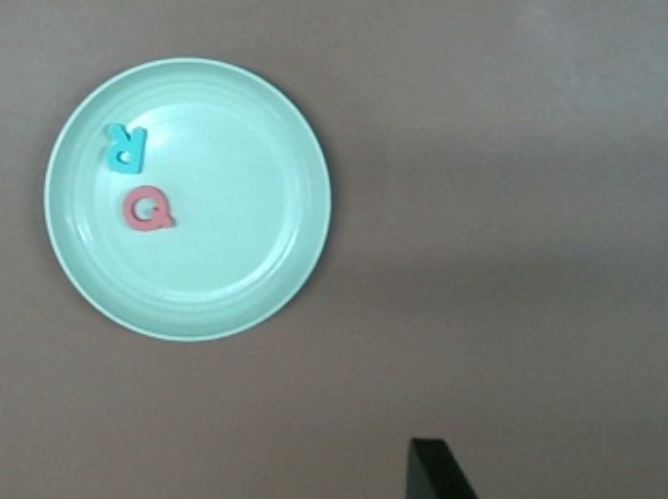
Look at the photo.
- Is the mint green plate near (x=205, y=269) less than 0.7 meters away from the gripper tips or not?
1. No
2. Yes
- 2
